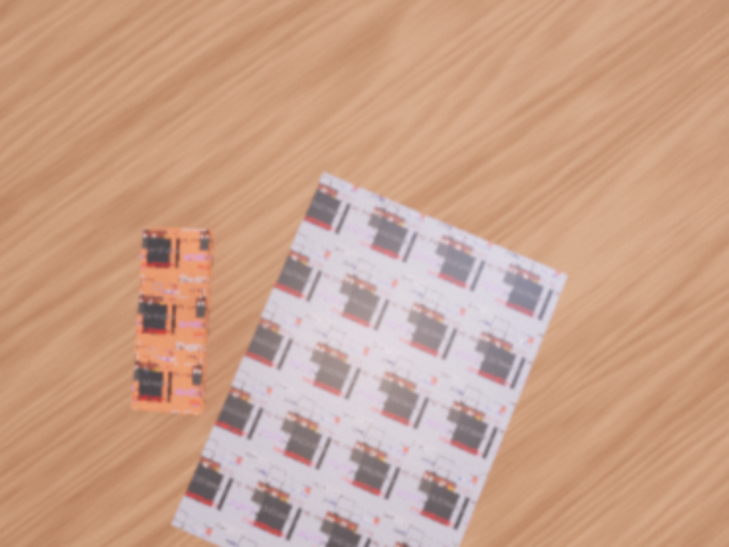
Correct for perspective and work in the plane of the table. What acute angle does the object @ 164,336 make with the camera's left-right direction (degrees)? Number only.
88

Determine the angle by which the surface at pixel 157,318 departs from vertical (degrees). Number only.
70

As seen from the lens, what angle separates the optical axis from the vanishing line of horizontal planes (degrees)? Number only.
89

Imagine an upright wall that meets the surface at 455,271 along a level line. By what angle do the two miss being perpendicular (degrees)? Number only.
0

